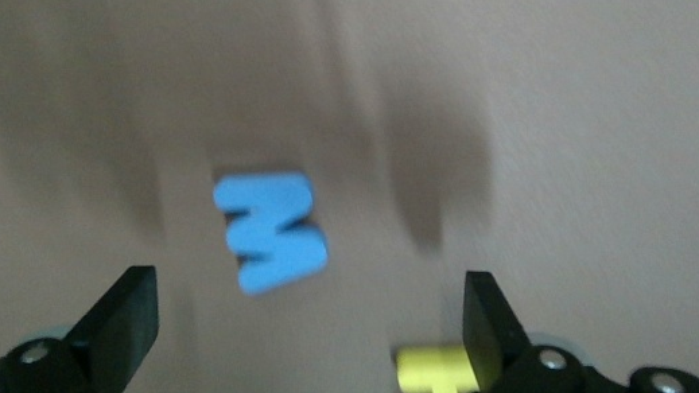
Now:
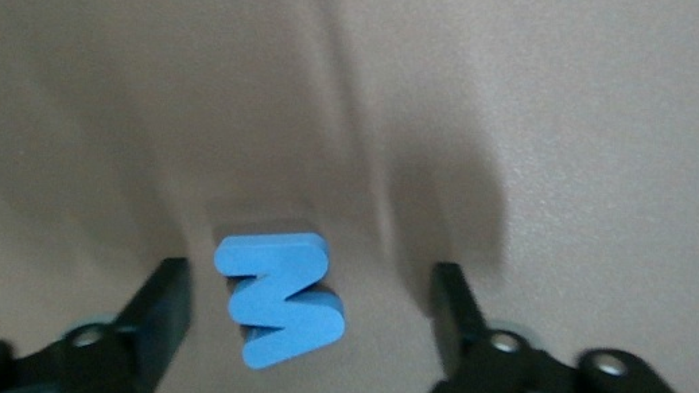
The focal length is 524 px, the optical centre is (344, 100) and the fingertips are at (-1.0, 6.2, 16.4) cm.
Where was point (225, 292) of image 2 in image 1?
[223, 225]
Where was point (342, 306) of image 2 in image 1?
[325, 239]
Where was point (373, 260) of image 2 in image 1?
[355, 199]
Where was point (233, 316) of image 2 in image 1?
[230, 248]
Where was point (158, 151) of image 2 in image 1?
[160, 100]
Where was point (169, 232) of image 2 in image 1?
[170, 171]
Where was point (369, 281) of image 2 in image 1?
[351, 217]
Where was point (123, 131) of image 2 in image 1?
[128, 82]
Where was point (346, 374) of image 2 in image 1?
[329, 300]
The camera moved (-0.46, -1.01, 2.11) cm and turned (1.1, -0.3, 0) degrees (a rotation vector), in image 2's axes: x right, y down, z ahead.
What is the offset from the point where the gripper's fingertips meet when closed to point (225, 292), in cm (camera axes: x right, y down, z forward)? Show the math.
Match in image 1: (223, 225)
Lens distortion: small
Without the rotation = (223, 225) rotated by (-1.1, 0.3, 0) degrees = (225, 236)
Parallax in y = 236 - 292 = -56 px
Pixels from centre = 236 - 100 = 136 px
Depth = (focal length * move down - pixels from centre * move ahead) / parallax = (524 * (-1.01) - 136 * 2.11) / (-56) = (-529.24 - 286.96) / (-56) = -816.2 / (-56) = 14.6 cm
Right of the camera = (x - centre x) * depth / focal length = (225 - 344) * 14.6 / 524 = -3.3 cm
Down from the camera = (y - centre y) * depth / focal length = (292 - 100) * 14.6 / 524 = 5.3 cm
Offset = (right, down, depth) - fingertips = (-3.3, 5.3, 14.6) - (-1.0, 6.2, 16.4) = (-2.3, -0.9, -1.8) cm
Would closing now pinch that exact spot? maybe
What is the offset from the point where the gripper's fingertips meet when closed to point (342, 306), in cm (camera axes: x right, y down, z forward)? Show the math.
Match in image 1: (325, 239)
Lens distortion: small
Without the rotation = (325, 239) rotated by (-1.1, 0.3, 0) degrees = (328, 250)
Parallax in y = 250 - 306 = -56 px
Pixels from centre = 250 - 100 = 150 px
Depth = (focal length * move down - pixels from centre * move ahead) / parallax = (524 * (-1.01) - 150 * 2.11) / (-56) = (-529.24 - 316.5) / (-56) = -845.74 / (-56) = 15.1 cm
Right of the camera = (x - centre x) * depth / focal length = (342 - 344) * 15.1 / 524 = -0.1 cm
Down from the camera = (y - centre y) * depth / focal length = (306 - 100) * 15.1 / 524 = 5.9 cm
Offset = (right, down, depth) - fingertips = (-0.1, 5.9, 15.1) - (-1.0, 6.2, 16.4) = (0.9, -0.3, -1.3) cm
Would closing now pinch that exact spot? yes
